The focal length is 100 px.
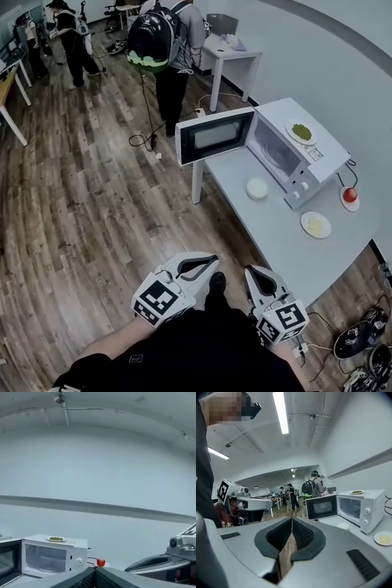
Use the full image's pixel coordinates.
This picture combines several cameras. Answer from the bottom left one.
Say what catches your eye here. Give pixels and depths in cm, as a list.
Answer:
- microwave [53, 556]: 73.0 cm

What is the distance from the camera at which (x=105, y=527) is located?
65.19 inches

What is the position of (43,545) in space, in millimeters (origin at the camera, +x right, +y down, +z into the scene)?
(-333, 322, 528)

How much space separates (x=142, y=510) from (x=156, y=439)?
5.584ft

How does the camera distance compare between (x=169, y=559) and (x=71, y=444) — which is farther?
(x=71, y=444)

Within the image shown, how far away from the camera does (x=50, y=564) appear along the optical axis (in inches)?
24.41

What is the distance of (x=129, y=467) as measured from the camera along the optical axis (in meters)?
1.933

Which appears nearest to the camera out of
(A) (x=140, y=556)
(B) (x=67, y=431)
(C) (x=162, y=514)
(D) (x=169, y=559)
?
(D) (x=169, y=559)

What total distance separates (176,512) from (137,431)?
74.01 inches

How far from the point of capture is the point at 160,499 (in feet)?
5.929

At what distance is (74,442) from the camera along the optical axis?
2.003 metres

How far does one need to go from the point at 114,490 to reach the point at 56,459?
1.181 metres

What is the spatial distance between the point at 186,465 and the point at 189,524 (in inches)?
54.58

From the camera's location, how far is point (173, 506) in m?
1.798

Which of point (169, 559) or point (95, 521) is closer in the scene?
point (169, 559)

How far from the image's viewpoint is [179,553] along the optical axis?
142 mm

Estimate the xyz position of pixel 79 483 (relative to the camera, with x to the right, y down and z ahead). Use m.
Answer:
(-0.299, -0.108, 1.761)

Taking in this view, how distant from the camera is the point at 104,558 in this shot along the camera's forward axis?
4.893 ft
